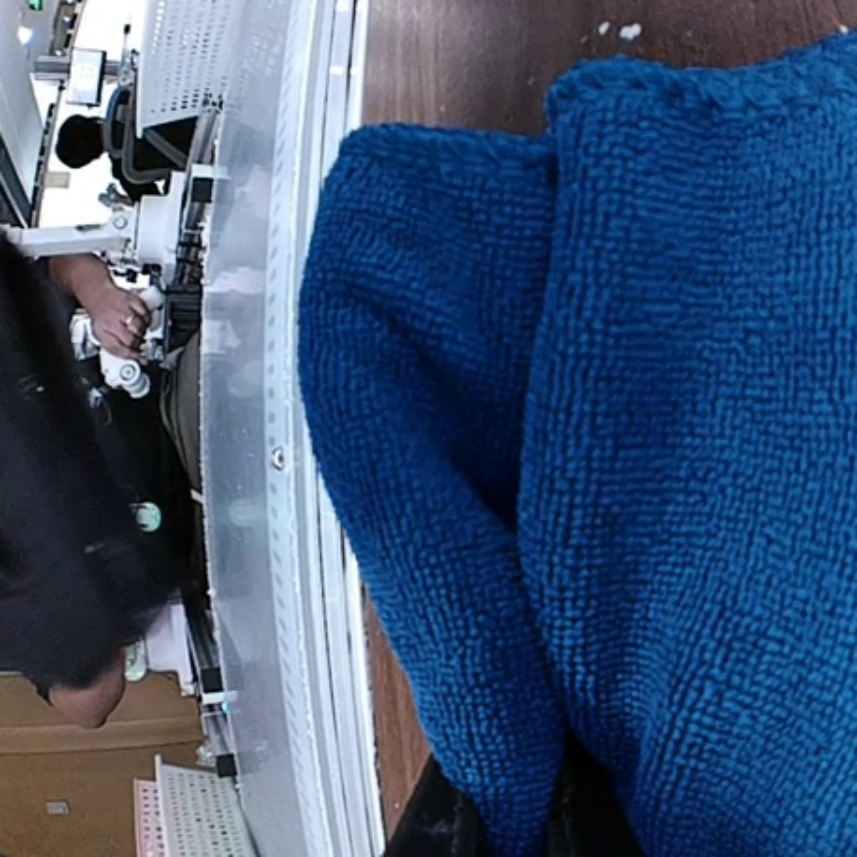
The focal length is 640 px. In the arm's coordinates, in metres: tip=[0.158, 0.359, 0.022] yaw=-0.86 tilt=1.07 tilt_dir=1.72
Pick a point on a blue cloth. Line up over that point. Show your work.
Blue cloth: pixel (700, 384)
Spot straight below the gripper: (513, 743)
Offset right in the image ≈ 0.038 m
Offset up in the image ≈ 0.053 m
Image right, in the arm's axes = (cos(yaw), sin(yaw)) = (cos(-0.86), sin(-0.86)) = (0.652, -0.758)
Image up, in the arm's axes = (-sin(yaw), cos(yaw)) = (0.758, 0.652)
Move = offset right * image right + offset up * image up = 0.038 * (0.652, -0.758) + 0.053 * (0.758, 0.652) = (0.065, 0.006) m
New position = tip + move = (0.158, 0.359) + (0.065, 0.006) = (0.223, 0.365) m
Length of the move = sqrt(0.065^2 + 0.006^2) = 0.065 m
Already lined up (within 0.02 m)? 0.065 >= 0.02, so no
